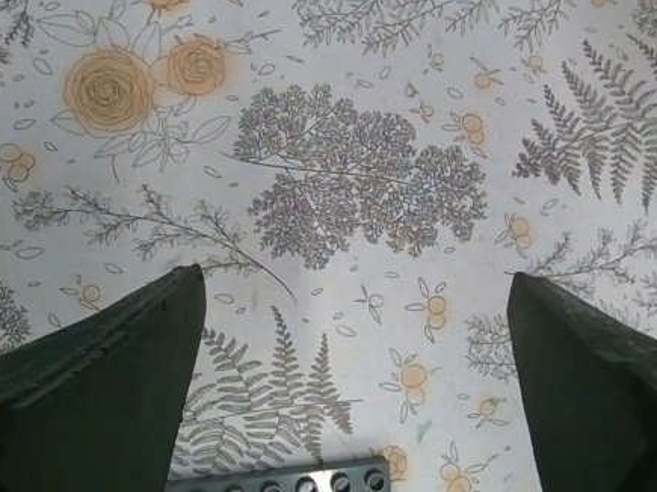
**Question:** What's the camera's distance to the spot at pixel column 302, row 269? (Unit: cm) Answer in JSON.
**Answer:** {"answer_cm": 31.5}

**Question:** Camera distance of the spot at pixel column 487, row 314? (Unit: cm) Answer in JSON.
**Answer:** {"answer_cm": 33.2}

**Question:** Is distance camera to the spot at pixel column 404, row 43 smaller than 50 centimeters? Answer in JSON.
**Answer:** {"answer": true}

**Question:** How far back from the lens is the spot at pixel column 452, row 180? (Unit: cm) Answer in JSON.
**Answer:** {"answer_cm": 33.1}

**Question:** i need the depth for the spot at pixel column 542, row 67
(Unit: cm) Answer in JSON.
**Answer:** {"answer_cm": 34.2}

